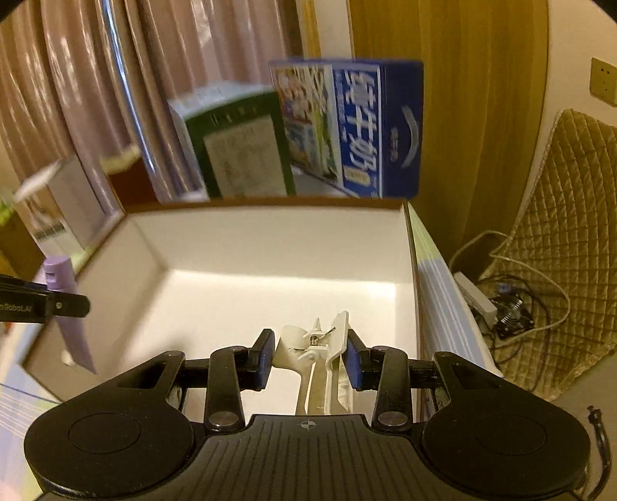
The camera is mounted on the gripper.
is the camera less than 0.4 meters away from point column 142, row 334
yes
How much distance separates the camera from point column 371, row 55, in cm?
Approximately 39.5 centimeters.
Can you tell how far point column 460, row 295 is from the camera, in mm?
Somewhere near 307 millimeters.
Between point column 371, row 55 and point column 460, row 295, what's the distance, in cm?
Roughly 41.7 centimeters.
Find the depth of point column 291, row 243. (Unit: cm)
Close to 31.0 centimeters.
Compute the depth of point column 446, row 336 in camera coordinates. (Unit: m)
It's roughly 0.273 meters from the lens.
